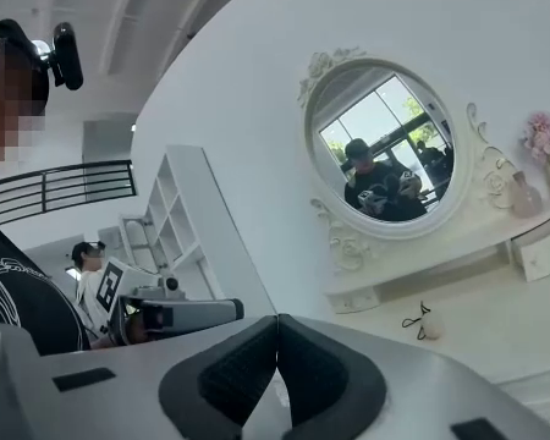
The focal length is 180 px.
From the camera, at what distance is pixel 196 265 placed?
4.846 feet

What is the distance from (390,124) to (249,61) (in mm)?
761

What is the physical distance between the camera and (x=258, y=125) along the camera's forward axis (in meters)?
0.835

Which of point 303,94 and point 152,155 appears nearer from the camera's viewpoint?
point 303,94

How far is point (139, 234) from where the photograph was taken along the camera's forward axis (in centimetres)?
151.8

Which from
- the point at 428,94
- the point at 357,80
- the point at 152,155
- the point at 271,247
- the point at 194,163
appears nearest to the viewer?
the point at 428,94

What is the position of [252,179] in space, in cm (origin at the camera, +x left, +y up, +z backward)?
(11.5, 20.9, -92.9)

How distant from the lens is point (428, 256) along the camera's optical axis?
1.427 ft

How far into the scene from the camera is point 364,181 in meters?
0.608

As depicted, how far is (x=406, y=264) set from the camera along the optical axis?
47.2 centimetres

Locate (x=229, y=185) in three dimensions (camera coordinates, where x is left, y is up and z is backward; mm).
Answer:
(266, 203, -1055)

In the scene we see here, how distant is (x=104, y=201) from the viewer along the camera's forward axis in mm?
2305

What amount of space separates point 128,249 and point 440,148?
2.105 metres

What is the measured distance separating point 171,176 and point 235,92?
625 millimetres

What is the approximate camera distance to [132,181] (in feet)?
8.815

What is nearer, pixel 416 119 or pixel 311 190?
pixel 416 119

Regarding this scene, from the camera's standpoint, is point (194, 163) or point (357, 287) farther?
point (194, 163)

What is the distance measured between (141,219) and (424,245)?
79.83 inches

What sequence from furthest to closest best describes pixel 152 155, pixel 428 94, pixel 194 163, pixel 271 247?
pixel 152 155, pixel 194 163, pixel 271 247, pixel 428 94

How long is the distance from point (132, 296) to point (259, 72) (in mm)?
1000

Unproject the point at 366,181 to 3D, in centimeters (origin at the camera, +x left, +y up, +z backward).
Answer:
(-31.8, 13.6, -60.5)

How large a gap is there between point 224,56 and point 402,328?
4.865 ft

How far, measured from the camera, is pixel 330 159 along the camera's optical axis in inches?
26.34
